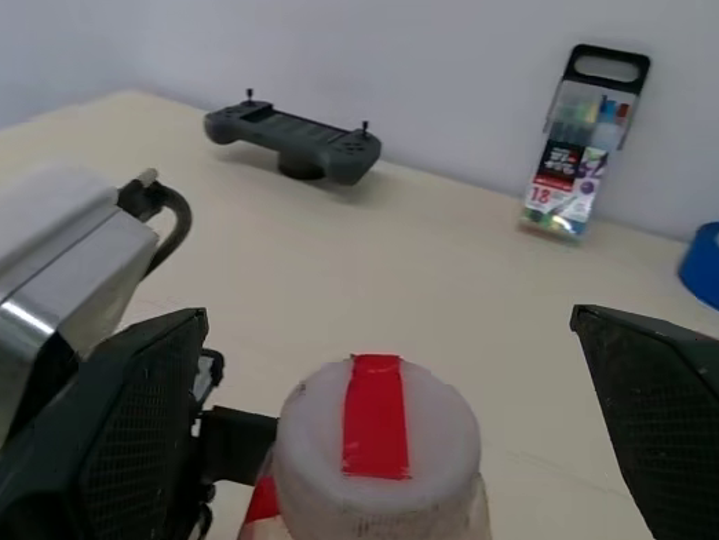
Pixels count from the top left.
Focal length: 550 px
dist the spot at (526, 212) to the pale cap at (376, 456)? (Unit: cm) 53.5 cm
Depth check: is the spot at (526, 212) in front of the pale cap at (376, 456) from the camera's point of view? No
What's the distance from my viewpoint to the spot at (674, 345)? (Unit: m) 0.078 m
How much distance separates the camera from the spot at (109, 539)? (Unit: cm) 6.2 cm
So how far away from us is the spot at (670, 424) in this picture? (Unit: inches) 3.0 in
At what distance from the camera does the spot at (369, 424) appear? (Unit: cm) 9.9 cm
